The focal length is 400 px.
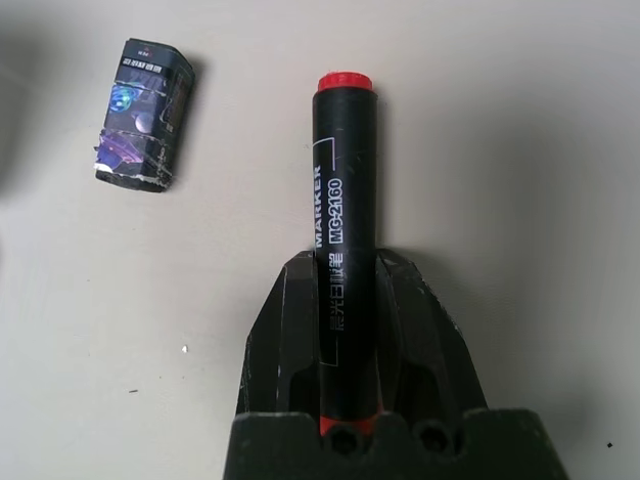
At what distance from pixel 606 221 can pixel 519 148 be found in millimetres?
34

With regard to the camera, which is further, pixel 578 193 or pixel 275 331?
pixel 578 193

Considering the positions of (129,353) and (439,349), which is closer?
(439,349)

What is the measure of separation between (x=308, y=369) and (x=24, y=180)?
0.387ft

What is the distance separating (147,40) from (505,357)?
0.15 m

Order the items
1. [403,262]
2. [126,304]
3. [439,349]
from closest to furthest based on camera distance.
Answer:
[439,349]
[403,262]
[126,304]

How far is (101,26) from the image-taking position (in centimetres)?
13.3

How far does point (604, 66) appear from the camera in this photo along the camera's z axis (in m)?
0.13

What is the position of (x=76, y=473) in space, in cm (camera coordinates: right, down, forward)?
(-7.7, 7.4, 12.5)

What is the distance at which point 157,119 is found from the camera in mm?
118

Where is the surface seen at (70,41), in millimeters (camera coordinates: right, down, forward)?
(-84, -66, 133)

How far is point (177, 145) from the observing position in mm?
130

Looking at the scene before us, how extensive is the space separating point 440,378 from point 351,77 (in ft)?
0.26

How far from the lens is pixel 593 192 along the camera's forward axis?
0.408 feet

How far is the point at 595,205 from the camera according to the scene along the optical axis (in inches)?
4.89

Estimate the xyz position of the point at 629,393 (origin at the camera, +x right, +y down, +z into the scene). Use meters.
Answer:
(0.093, 0.046, 0.121)

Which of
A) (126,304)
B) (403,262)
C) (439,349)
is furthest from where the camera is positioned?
(126,304)

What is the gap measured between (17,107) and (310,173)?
0.330 feet

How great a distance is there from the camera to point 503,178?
0.13m

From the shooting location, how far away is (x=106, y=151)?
0.383 feet

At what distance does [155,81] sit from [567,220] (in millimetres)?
131

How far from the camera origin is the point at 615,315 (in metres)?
0.12

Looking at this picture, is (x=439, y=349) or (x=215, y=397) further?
(x=215, y=397)
